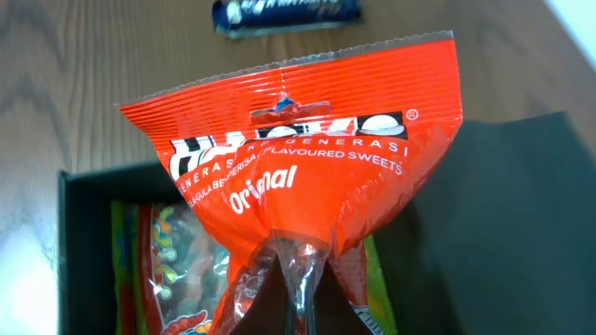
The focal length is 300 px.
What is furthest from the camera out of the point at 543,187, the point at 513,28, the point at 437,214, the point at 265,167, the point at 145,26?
the point at 513,28

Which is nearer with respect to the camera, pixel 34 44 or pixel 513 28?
pixel 34 44

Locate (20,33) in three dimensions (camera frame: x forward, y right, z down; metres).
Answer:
(0.277, -0.254, -0.122)

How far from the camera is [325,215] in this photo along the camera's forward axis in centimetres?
7.8

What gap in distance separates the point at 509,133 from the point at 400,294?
0.195 metres

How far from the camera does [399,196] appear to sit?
0.087 meters

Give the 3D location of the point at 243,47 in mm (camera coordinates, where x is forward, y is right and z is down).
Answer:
(294, -50, -115)

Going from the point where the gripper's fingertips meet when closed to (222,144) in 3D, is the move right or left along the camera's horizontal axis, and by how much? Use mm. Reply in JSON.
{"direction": "left", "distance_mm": 25}

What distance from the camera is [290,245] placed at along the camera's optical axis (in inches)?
2.89

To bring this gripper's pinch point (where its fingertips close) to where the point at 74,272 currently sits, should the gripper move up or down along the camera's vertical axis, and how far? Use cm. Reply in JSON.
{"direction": "down", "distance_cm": 2.0}

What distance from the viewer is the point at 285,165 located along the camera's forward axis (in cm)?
9.0

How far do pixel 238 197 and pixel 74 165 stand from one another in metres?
0.221

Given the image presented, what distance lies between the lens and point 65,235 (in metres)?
0.152

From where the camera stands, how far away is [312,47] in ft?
0.989

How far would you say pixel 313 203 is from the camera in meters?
0.080

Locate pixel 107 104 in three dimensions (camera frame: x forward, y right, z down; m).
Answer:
(0.261, -0.163, -0.054)

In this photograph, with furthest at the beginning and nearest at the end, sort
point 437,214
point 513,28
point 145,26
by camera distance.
point 513,28, point 145,26, point 437,214

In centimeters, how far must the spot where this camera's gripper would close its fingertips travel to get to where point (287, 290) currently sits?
1.9

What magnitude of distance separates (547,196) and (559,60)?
16.8 cm

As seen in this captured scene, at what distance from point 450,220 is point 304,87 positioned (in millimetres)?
193

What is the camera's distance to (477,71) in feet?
1.024

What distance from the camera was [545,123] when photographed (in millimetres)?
298

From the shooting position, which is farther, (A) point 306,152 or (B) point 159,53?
(B) point 159,53

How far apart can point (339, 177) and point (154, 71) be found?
0.836ft

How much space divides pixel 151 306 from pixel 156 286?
0.012 meters

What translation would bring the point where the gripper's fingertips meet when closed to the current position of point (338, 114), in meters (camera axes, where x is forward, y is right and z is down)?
(0.005, 0.014, -0.052)

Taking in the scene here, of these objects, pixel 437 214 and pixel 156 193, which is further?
pixel 437 214
